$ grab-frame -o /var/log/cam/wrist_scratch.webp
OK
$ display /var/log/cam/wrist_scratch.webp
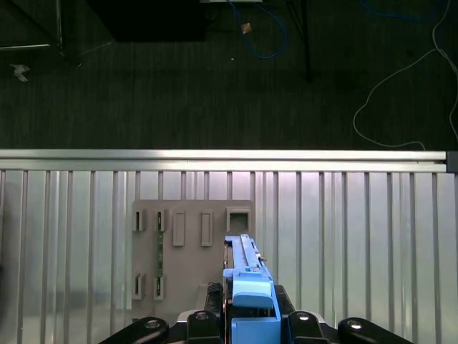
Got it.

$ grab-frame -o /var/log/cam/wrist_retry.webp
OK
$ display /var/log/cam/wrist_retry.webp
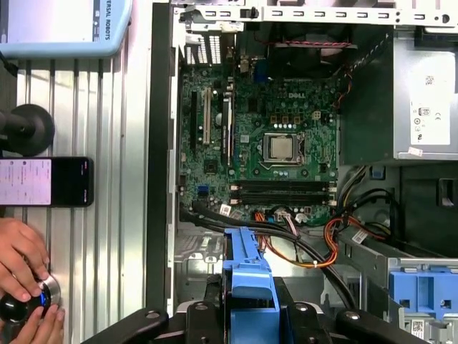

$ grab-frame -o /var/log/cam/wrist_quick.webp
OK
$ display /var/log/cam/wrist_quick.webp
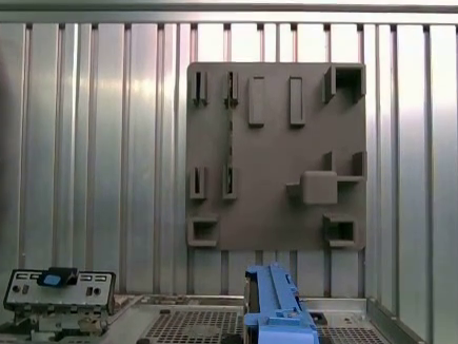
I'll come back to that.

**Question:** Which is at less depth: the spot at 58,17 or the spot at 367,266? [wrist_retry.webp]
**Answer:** The spot at 367,266.

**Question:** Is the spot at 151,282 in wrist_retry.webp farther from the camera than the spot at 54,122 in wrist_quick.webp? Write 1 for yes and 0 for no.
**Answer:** 0

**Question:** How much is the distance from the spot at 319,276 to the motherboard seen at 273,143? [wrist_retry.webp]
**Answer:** About 0.23 m.

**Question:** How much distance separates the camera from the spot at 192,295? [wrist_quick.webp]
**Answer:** About 0.47 m.

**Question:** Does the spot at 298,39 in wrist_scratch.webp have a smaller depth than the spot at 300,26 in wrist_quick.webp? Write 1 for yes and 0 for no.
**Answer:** 0

